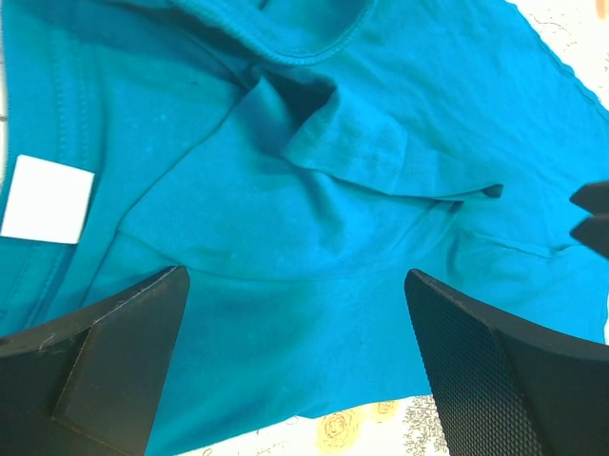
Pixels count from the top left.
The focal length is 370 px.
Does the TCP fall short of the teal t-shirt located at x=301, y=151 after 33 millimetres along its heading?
Yes.
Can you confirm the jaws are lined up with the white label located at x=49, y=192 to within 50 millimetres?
No.
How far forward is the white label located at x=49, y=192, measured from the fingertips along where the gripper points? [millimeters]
7 millimetres.
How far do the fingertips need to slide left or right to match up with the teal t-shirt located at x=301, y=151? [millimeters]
3 millimetres to the right.
